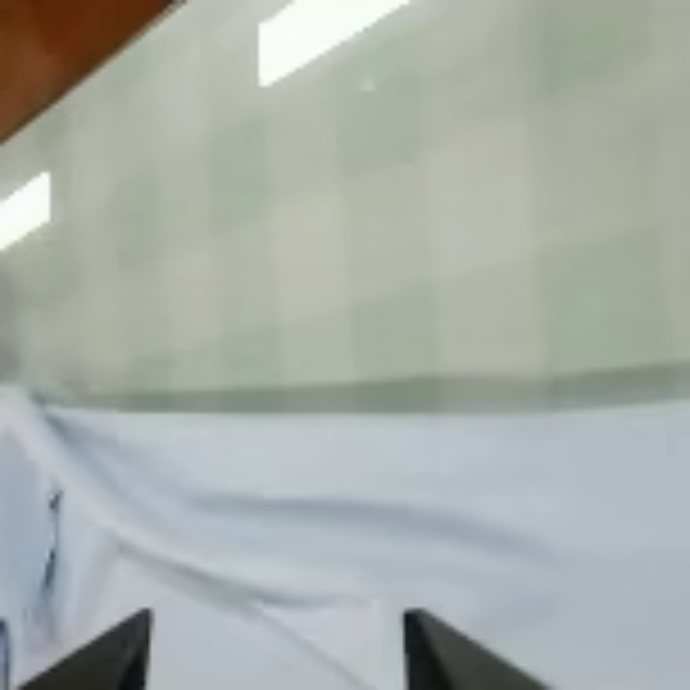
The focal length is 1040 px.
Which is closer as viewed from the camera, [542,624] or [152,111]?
[542,624]

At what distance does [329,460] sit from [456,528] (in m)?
0.062

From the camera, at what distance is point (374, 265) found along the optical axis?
13.52 inches

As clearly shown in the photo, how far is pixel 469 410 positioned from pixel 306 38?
0.483 feet

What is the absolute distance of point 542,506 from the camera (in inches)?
11.43

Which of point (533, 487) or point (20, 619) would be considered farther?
point (20, 619)

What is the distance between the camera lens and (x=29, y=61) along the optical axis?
56.0 centimetres

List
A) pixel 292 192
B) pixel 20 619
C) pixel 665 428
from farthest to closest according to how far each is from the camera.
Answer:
pixel 20 619, pixel 292 192, pixel 665 428

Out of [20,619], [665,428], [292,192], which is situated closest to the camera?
[665,428]

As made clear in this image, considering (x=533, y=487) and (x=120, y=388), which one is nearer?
(x=533, y=487)

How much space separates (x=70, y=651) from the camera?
518mm

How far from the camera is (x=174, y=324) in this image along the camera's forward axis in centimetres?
43.9

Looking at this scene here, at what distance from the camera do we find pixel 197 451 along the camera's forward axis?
0.426m

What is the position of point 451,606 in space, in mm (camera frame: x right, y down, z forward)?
(33, 80, 316)

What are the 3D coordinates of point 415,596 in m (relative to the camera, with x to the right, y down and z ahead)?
(0.023, 0.080, 0.328)

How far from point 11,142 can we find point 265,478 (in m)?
0.290

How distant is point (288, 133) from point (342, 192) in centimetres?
3.9

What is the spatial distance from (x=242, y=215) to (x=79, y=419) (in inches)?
6.61

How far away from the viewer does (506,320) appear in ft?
0.987

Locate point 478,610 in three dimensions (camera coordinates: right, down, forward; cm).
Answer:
(4.0, 7.9, 30.8)

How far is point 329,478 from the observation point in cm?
36.1

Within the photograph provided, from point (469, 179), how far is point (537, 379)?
0.063 metres

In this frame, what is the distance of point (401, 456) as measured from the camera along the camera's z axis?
333mm
